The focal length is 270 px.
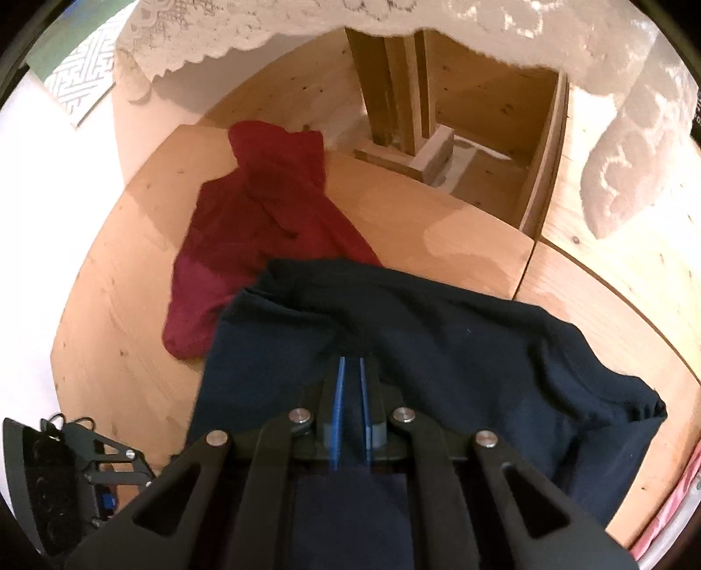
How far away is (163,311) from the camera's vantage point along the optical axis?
0.25 meters

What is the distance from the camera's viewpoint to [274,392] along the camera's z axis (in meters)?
0.17

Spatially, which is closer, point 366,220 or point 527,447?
point 527,447

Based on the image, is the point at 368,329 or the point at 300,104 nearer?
the point at 368,329

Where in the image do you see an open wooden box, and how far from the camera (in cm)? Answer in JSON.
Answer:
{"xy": [490, 131], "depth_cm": 71.6}

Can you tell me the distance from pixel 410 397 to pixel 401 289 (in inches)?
2.87

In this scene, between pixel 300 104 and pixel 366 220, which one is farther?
pixel 300 104

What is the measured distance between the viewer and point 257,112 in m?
0.59

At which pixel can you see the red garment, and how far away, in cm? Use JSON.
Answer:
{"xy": [262, 228], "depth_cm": 23.5}

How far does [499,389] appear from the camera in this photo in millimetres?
150

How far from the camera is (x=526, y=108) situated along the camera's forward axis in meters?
0.54

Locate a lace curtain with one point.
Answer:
(262, 26)

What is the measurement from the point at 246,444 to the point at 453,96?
1.02 meters

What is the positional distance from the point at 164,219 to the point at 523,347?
0.45 m

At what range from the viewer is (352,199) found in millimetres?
238

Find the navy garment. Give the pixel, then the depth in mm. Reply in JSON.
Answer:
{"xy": [460, 350], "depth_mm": 166}

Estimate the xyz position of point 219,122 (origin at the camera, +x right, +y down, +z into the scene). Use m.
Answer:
(-0.335, -0.429, 0.526)

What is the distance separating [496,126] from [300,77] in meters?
0.65

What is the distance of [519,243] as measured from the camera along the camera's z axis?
0.19 meters

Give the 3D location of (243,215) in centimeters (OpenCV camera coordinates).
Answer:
(-10.7, -7.6, 24.9)

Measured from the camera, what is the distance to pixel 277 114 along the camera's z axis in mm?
647
